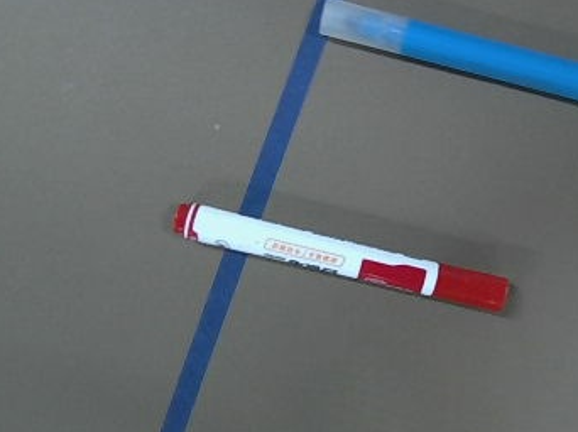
**Question:** How far is the spot at pixel (x=110, y=220) from me, looking through this camera? (Unit: millimetres)
**Answer:** 348 millimeters

**Question:** How far from the camera would you say the spot at pixel (x=528, y=135) is? (Unit: millimetres)
**Answer:** 331 millimeters

**Question:** Say the depth of the spot at pixel (x=281, y=179). (Unit: millimetres)
**Answer:** 341 millimeters

**Question:** The spot at pixel (x=501, y=282) — depth? (Unit: millimetres)
**Answer:** 326 millimeters

**Question:** Depth to the spot at pixel (x=433, y=336), please. (Unit: millimetres)
**Answer:** 343 millimeters

**Question:** What's the distance to the spot at pixel (x=73, y=341) from the camera position? (Unit: millimetres)
**Answer:** 355 millimeters

**Question:** quick q: the spot at pixel (x=168, y=226) under 140 millimeters from the cam?
**Answer:** no

